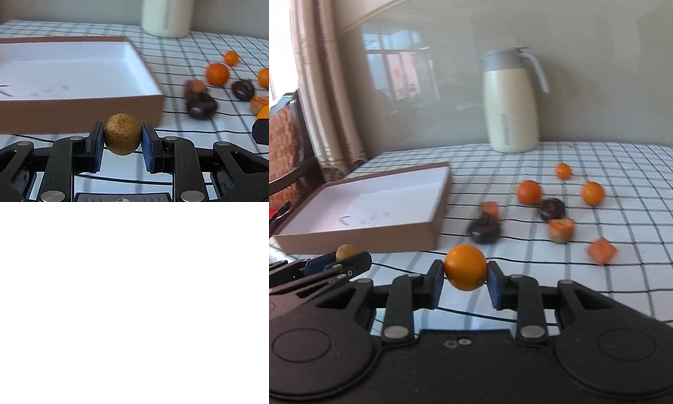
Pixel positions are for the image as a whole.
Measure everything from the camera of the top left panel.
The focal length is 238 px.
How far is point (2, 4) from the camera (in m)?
0.709
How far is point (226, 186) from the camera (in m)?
0.070
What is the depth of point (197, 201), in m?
0.058
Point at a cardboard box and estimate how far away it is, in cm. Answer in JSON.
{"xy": [34, 115], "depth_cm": 23.7}
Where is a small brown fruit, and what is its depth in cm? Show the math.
Location: (122, 134)
Edges: (123, 113), (123, 155)
Span in the image = 155 − 113 = 42 px
Actual span ≈ 2.6 cm
Distance from the camera = focal length × actual span ÷ span in the image = 238 × 2.6 ÷ 42 = 14.7 cm
